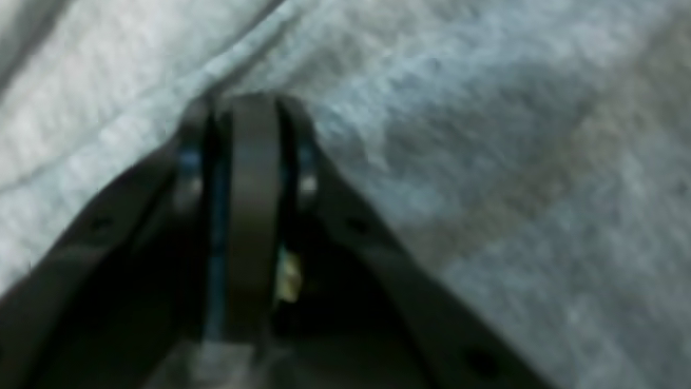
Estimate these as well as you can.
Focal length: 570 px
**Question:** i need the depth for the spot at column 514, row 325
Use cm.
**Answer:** 13.8

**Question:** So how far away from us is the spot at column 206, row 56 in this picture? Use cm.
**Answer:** 11.6

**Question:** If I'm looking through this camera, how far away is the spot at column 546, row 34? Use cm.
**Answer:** 12.8

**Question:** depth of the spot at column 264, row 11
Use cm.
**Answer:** 11.7

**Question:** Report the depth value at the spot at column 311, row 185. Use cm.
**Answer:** 9.3

